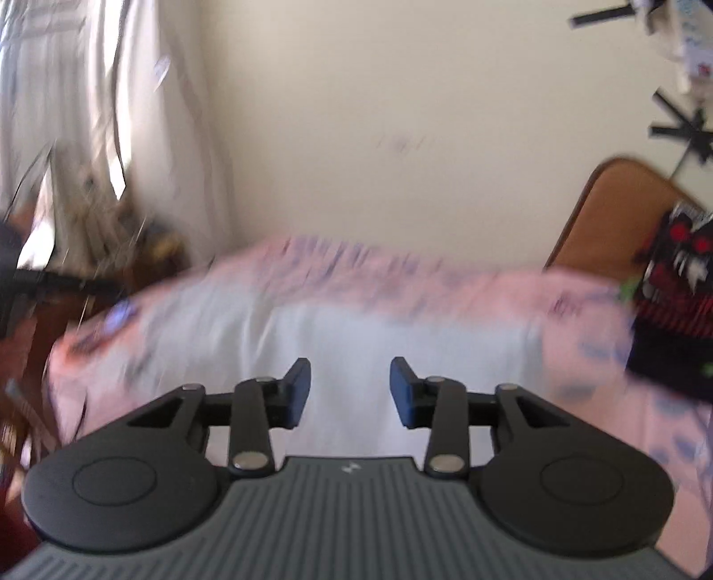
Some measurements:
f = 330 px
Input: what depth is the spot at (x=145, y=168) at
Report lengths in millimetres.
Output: 828 millimetres
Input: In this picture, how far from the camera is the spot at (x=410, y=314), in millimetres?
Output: 428 millimetres
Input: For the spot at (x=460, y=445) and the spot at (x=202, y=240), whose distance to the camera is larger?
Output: the spot at (x=202, y=240)
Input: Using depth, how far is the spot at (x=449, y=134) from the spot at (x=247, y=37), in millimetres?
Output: 529 millimetres
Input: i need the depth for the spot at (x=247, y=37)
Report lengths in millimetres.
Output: 573 millimetres
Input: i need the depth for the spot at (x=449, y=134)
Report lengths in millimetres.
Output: 425 millimetres
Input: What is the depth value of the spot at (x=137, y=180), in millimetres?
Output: 916 millimetres
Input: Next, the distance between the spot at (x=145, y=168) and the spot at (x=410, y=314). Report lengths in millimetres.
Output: 890 millimetres
